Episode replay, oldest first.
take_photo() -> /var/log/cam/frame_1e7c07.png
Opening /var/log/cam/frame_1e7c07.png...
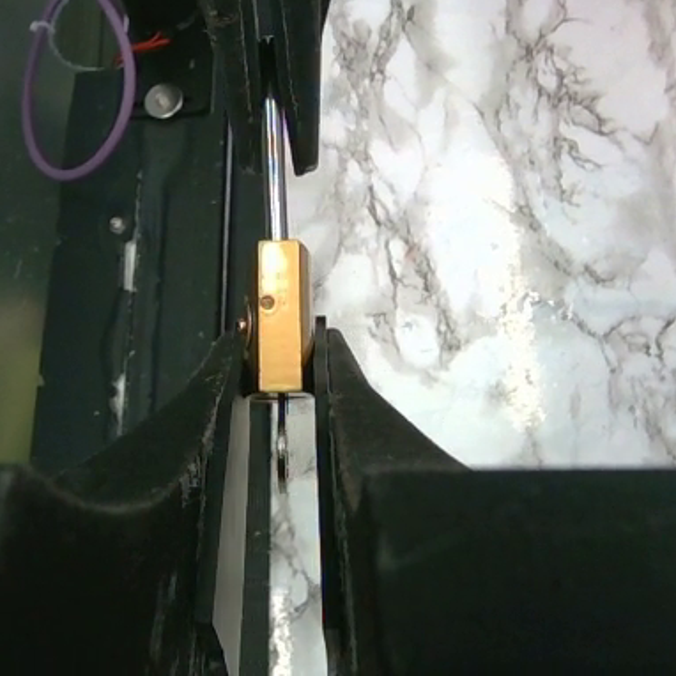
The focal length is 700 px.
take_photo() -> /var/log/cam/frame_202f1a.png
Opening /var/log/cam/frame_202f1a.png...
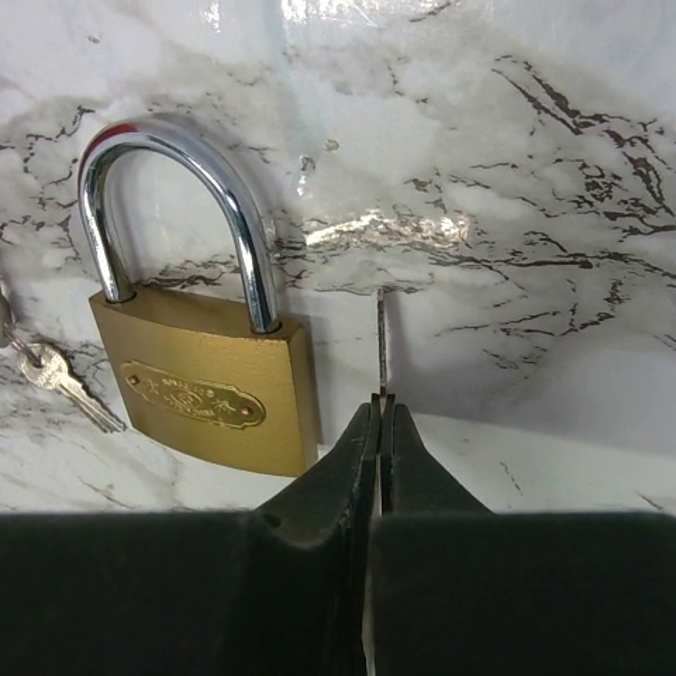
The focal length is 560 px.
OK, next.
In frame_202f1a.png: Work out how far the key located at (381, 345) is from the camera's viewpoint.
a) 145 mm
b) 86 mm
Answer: a) 145 mm
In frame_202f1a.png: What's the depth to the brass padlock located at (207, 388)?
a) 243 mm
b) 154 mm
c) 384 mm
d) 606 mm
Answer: b) 154 mm
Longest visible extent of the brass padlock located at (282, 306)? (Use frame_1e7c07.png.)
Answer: 28 mm
